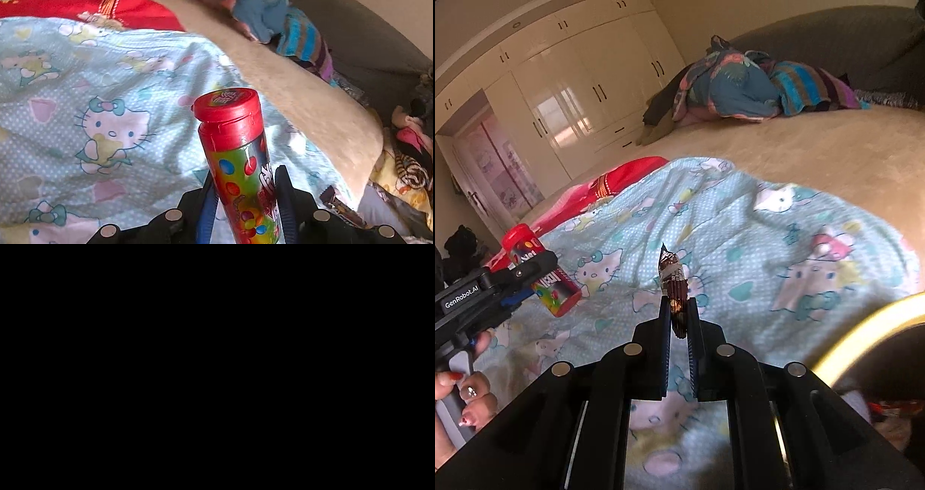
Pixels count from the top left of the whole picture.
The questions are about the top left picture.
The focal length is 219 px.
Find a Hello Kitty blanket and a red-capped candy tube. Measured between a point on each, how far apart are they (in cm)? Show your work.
Hello Kitty blanket: pixel (67, 117), depth: about 18.9 cm
Red-capped candy tube: pixel (241, 167), depth: about 8.9 cm
Gap across the image: about 20.2 cm
Depth gap = 18.9 - 8.9 = 10.0 cm
Distance = sqrt(gap across the image^2 + depth gap^2) = sqrt(20.2^2 + 10.0^2) = 22.5 cm
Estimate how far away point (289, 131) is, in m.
0.40
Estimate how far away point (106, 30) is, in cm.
34.2
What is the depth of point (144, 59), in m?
0.37
